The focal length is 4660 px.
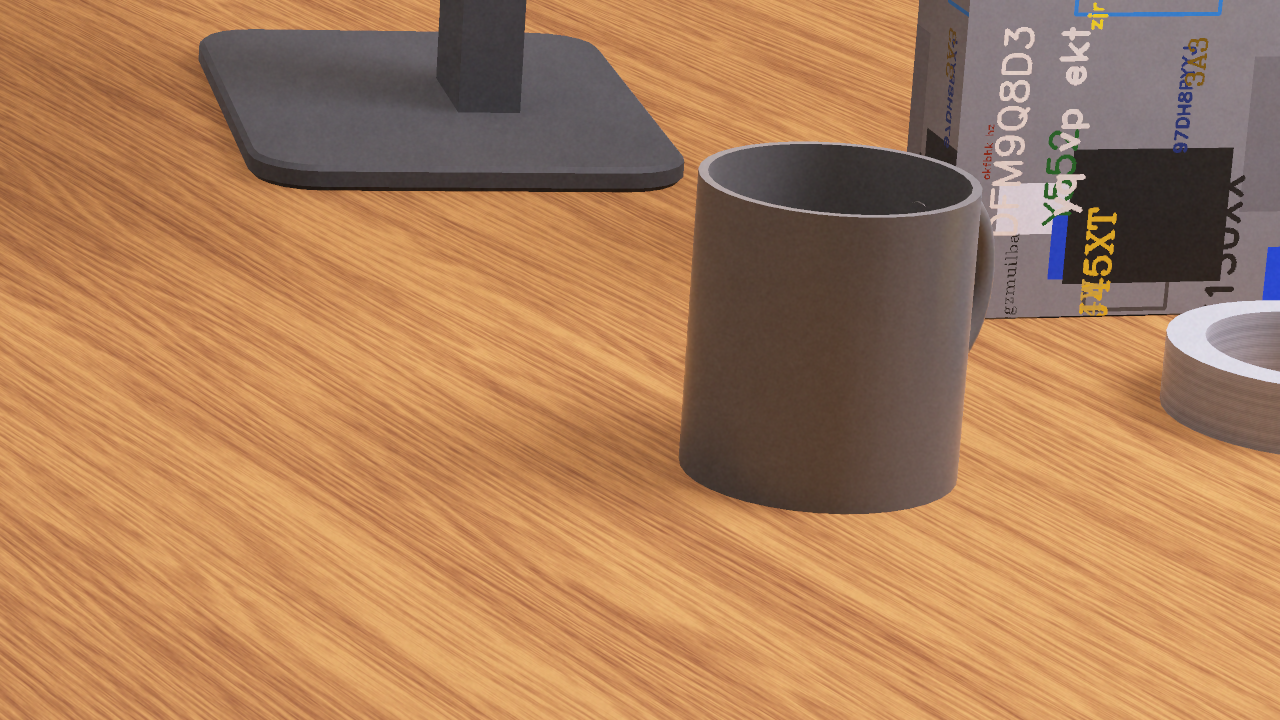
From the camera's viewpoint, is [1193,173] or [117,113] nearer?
[1193,173]

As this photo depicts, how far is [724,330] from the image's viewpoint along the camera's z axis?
56.83 inches

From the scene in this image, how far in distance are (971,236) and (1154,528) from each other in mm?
107

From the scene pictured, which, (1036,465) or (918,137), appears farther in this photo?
(918,137)

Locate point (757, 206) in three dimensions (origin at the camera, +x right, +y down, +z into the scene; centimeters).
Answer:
(3.6, -4.7, 142.5)

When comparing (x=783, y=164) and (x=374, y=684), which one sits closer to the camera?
(x=374, y=684)

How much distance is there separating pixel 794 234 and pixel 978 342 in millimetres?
223

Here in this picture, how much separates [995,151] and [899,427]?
0.221 meters

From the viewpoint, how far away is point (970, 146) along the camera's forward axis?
1634 millimetres

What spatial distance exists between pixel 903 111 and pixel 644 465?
49.2 cm

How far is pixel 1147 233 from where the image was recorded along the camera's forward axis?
166.3 cm

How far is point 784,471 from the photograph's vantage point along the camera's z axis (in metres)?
1.443

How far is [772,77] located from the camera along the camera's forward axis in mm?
1981

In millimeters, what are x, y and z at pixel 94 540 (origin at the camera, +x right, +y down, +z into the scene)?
(-161, 53, 1381)

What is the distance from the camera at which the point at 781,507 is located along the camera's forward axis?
1.446m

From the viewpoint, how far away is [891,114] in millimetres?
1933

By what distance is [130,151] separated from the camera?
180.2cm
